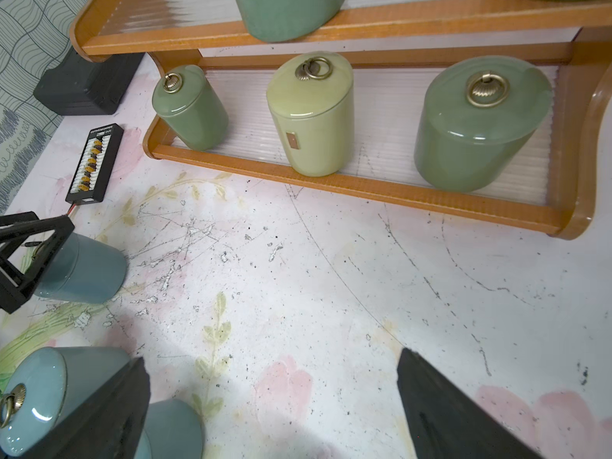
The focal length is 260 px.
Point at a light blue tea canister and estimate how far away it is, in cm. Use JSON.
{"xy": [59, 375], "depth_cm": 23.2}
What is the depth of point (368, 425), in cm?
22.0
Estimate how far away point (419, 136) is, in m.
0.231
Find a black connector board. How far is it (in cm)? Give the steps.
Location: (90, 180)
Opposite edges: (82, 204), (108, 125)
Size in pixels = sqrt((108 - 82)^2 + (204 - 125)^2) = 83 px
True size ≈ 14.4 cm
Distance from the camera = focal length * true size / size in pixels = 260 * 14.4 / 83 = 45.1 cm
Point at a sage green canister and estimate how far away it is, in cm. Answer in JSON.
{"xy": [489, 96], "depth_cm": 17.4}
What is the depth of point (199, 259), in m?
0.335
